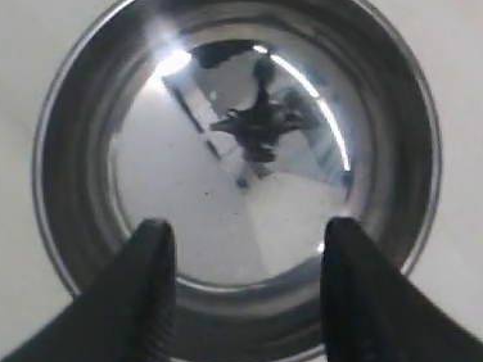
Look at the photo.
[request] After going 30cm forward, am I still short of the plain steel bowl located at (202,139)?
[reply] No
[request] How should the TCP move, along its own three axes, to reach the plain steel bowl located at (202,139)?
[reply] 0.8in left, 1.6in down and 5.9in forward
